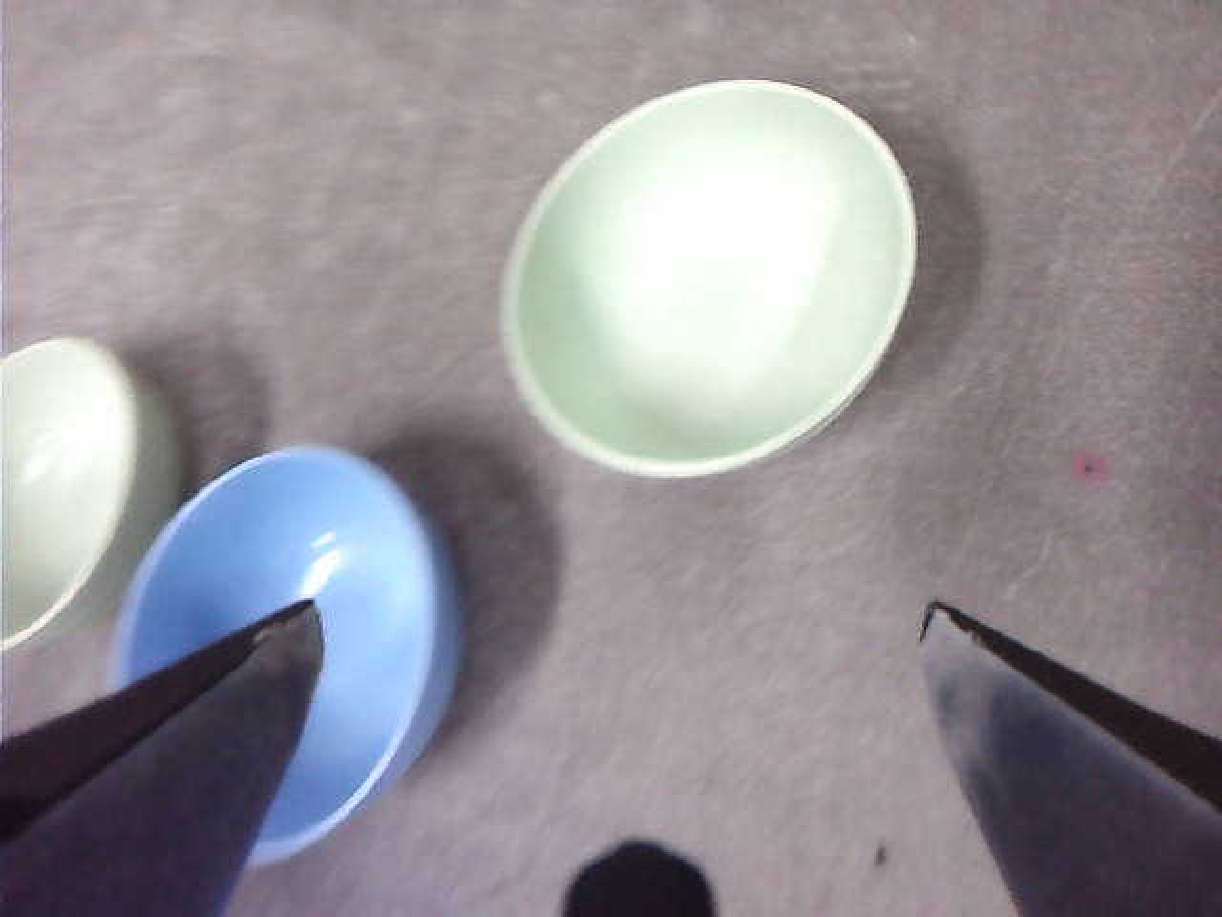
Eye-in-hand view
### Is the pale green bowl at (711, 274) too broad to fit between fingers with a 2 inches opening? (Y/N)
Y.

### If we moved the blue bowl at (365, 660) instead of the camera, which way sideways would it need to go to be horizontally centred in the photo?
Right.

### Locate the pale green bowl at (711, 274) first; is the blue bowl at (365, 660) on its left or right side in the image?
Left.

